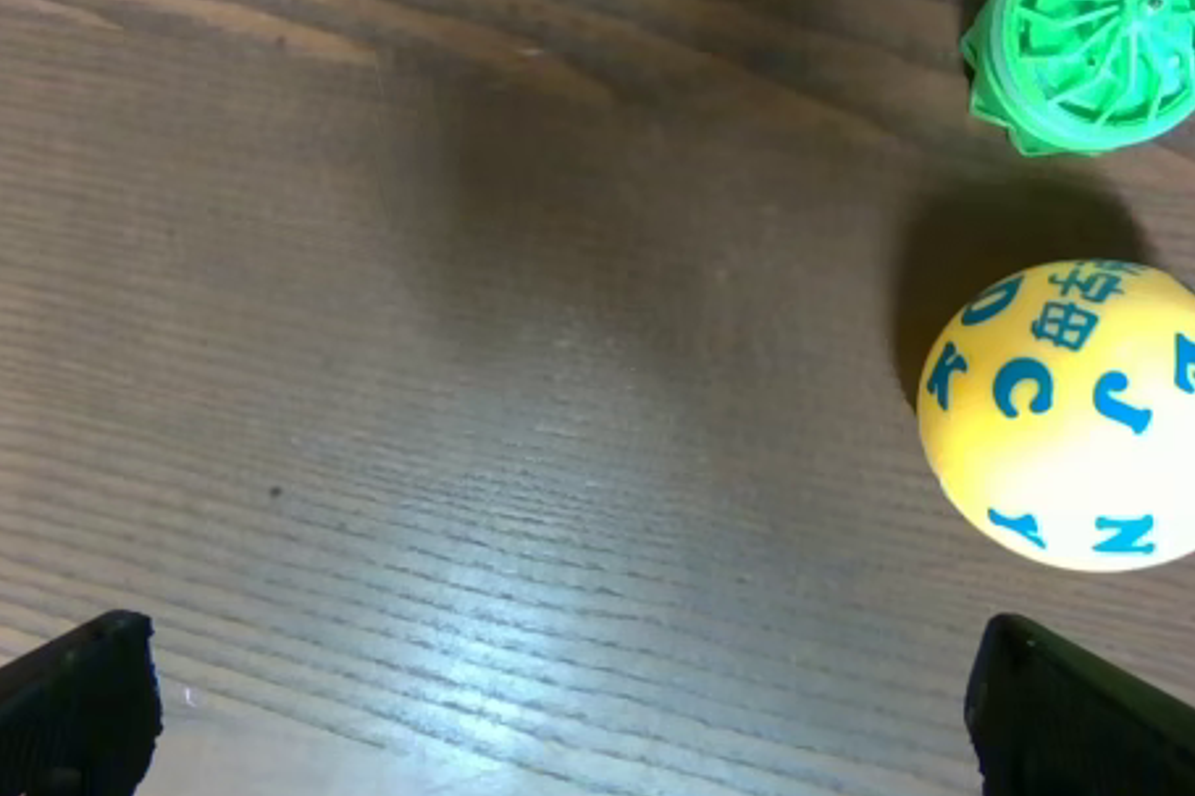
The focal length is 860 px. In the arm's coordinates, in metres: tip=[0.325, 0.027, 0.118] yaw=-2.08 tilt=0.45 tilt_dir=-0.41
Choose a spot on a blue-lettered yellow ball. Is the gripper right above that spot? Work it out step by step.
Blue-lettered yellow ball: at (1096, 395)
Spot straight below the gripper: (568, 483)
Offset right in the image ≈ 0.099 m
Offset up in the image ≈ 0.028 m
Image right, in the arm's axes = (cos(yaw), sin(yaw)) = (cos(-2.08), sin(-2.08)) = (-0.487, -0.873)
Image up, in the arm's axes = (-sin(yaw), cos(yaw)) = (0.873, -0.487)
Move = offset right * image right + offset up * image up = 0.099 * (-0.487, -0.873) + 0.028 * (0.873, -0.487) = (-0.024, -0.100) m
New position = tip + move = (0.325, 0.027) + (-0.024, -0.100) = (0.301, -0.073) m
Distance to move = sqrt((-0.024)^2 + (-0.100)^2) = 0.103 m
Lined up (within 0.02 m)? 0.103 >= 0.02, so no
